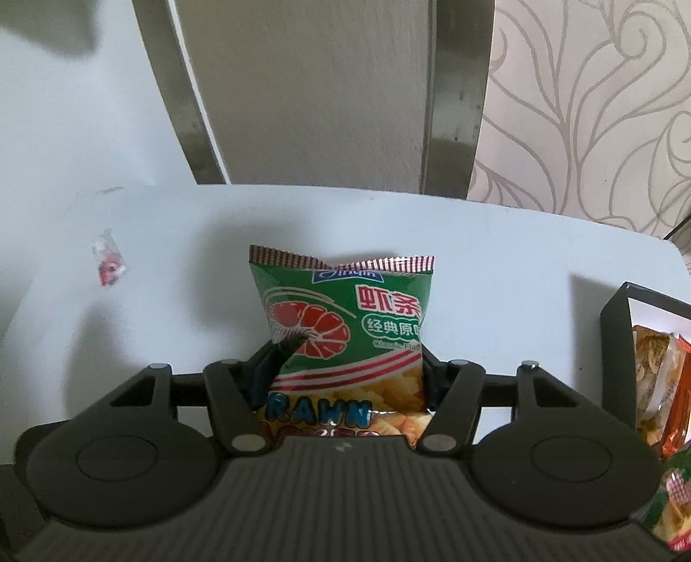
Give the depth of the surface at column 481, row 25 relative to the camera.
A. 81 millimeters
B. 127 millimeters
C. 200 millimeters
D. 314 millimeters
C
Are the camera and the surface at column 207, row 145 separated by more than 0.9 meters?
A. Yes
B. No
B
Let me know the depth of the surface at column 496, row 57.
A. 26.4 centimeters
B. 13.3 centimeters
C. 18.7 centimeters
A
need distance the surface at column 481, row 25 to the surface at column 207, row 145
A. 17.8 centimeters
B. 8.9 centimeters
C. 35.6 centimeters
C
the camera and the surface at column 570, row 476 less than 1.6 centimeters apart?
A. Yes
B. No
B
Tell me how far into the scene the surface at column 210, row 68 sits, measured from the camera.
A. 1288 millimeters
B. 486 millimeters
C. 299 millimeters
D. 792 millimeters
C
